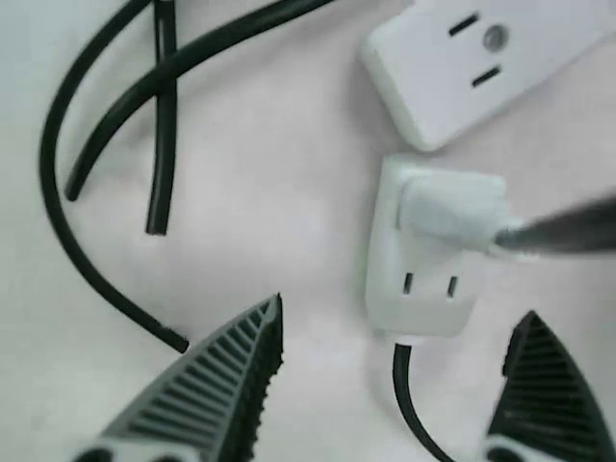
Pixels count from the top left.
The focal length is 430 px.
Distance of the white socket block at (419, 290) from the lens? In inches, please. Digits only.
4.9
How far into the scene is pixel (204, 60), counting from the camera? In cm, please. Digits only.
11.1
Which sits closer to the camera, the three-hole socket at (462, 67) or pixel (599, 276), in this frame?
three-hole socket at (462, 67)
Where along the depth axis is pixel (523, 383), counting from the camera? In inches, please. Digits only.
3.5
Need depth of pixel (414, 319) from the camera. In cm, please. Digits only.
12.9
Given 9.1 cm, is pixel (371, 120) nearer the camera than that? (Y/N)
N
